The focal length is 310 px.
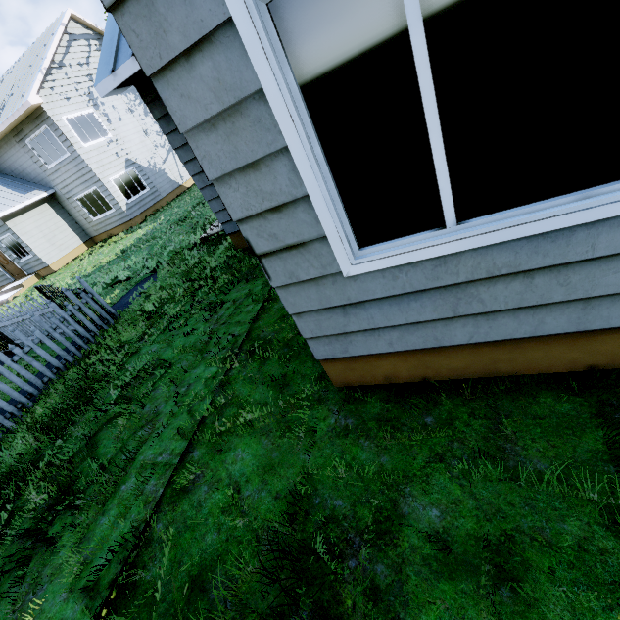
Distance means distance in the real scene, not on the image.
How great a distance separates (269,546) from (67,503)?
2463 mm

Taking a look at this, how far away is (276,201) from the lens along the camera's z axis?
1.70 metres

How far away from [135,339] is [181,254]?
3.37 meters

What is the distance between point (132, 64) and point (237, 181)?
4446 millimetres

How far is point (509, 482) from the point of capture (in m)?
1.78

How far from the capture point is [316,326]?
7.49 feet

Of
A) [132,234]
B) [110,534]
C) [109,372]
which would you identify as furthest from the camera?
[132,234]

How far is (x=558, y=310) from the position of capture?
1761mm

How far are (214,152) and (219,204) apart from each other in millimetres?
4866

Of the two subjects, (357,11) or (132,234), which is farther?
(132,234)

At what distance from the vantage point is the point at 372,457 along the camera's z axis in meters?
2.21

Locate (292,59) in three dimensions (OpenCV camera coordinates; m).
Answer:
(-0.07, -1.06, 1.33)

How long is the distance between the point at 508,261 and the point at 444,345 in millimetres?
698

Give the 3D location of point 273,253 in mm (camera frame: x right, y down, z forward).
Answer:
(-226, -354, 1954)

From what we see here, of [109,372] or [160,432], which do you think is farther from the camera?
[109,372]

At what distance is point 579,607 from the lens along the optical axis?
1354 millimetres

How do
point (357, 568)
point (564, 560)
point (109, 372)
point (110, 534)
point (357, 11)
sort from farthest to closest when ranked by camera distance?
point (109, 372)
point (110, 534)
point (357, 568)
point (564, 560)
point (357, 11)

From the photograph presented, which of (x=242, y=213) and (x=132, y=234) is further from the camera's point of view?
(x=132, y=234)

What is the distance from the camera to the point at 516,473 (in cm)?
180

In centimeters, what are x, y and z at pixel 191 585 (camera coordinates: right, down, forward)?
(-78, 182, 207)

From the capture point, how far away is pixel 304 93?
4.59ft

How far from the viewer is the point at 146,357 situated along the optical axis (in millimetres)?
4872

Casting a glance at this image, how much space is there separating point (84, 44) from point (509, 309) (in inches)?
938
